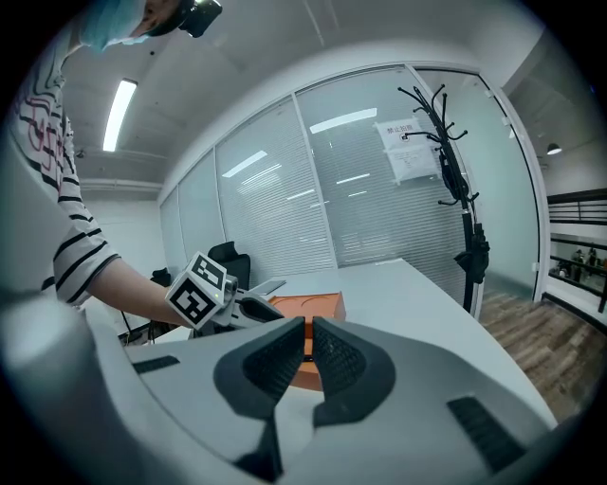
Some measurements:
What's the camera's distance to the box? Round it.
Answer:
37 centimeters.
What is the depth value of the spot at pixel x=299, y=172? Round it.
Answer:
106 centimeters.
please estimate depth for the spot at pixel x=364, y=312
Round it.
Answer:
41 centimeters.
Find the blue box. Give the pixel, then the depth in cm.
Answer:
No blue box in view, so I can't say.
